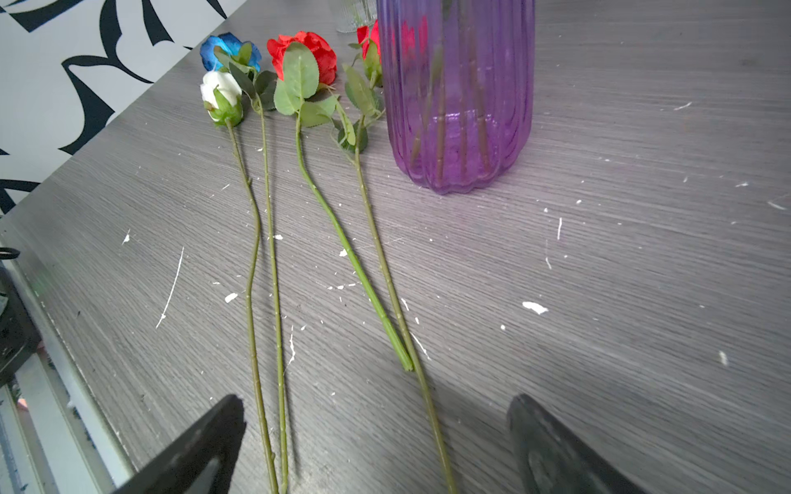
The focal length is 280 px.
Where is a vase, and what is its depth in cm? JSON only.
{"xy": [457, 47], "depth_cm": 15.8}
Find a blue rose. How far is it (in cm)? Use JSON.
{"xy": [226, 40], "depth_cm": 38.7}
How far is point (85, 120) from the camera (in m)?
0.533
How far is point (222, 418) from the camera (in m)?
0.083
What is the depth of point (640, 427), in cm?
13.1
